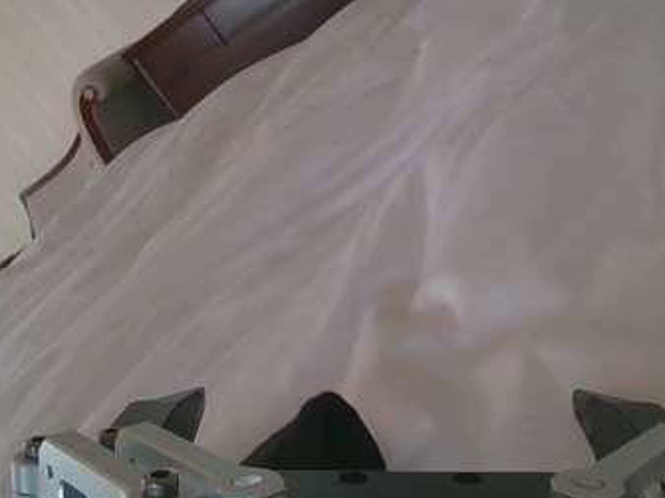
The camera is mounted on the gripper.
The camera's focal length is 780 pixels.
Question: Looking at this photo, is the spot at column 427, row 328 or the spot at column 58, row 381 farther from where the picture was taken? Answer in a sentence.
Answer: The spot at column 58, row 381 is further away.

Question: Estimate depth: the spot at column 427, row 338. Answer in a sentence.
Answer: The depth is 286 millimetres.

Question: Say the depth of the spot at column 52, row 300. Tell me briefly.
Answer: Looks like 748 millimetres.

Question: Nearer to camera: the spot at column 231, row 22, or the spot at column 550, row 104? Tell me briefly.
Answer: the spot at column 550, row 104

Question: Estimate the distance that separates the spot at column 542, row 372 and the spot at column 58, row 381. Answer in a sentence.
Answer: I'd say 389 millimetres.

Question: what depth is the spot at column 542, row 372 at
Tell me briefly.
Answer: About 228 millimetres from the camera.

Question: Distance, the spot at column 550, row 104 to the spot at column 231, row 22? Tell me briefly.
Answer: approx 2903 millimetres

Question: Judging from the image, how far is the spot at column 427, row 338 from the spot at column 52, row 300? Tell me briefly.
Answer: Straight line: 552 millimetres.

